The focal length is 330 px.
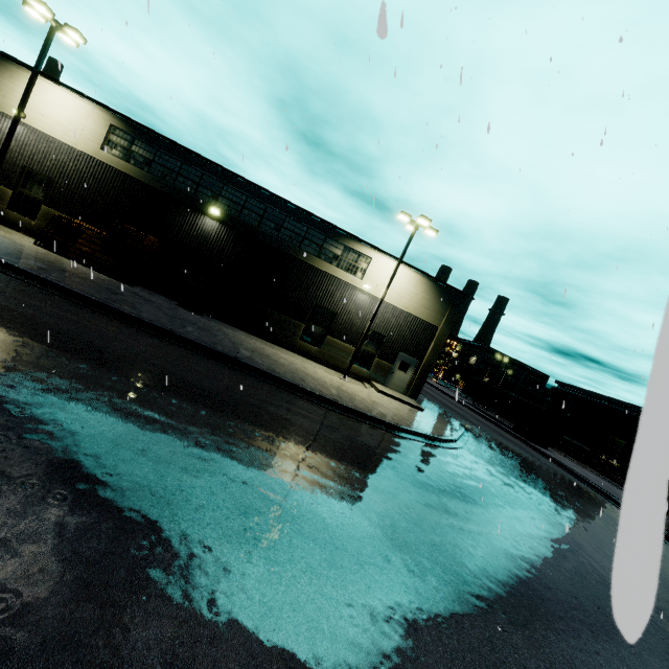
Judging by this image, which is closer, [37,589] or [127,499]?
[37,589]

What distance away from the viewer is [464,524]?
8.10 metres

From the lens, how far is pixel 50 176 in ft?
58.6

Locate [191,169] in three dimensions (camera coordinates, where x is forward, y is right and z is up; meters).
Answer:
(18.89, -8.06, 9.30)

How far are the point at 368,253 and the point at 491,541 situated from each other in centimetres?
1623

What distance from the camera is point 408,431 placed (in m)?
14.0

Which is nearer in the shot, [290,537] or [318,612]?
[318,612]

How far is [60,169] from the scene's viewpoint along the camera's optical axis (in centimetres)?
1789

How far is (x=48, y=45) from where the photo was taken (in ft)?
51.1

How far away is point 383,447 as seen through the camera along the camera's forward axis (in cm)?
1091

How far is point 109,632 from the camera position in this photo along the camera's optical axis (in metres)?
2.73

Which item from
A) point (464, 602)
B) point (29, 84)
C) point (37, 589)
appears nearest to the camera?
point (37, 589)

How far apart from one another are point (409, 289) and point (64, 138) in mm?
20813

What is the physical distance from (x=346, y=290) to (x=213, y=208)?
8943 millimetres

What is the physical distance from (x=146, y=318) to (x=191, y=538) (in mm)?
9695

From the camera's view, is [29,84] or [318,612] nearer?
[318,612]

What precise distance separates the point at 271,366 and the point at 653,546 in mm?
13495

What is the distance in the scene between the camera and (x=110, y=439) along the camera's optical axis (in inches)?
199

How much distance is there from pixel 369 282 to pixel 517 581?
1645cm

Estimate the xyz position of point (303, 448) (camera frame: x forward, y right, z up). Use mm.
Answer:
(7953, -733, -2721)

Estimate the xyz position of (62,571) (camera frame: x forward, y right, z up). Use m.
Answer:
(3.02, -2.46, -2.14)

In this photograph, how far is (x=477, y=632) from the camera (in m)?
4.73

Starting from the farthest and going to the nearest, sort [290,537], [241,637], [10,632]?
[290,537] → [241,637] → [10,632]
